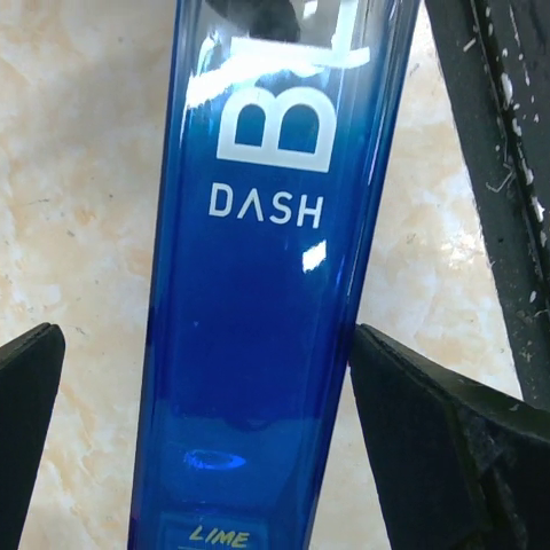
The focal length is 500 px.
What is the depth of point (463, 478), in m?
0.08
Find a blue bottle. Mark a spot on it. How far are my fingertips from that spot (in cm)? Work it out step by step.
Where the fingertips would meet: pixel (204, 339), depth ≈ 14.9 cm
Blue bottle: pixel (288, 65), depth ≈ 12.2 cm
Forward = object depth − fingertip depth = 12.2 − 14.9 = -2.7 cm
Right of the fingertips ≈ 2.1 cm
Down from the fingertips ≈ -7.1 cm
Total distance = √(forward² + right² + down²) = √((-2.7)² + 2.1² + (-7.1)²) = 7.9 cm
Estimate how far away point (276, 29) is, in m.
0.12
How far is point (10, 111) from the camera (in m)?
0.32
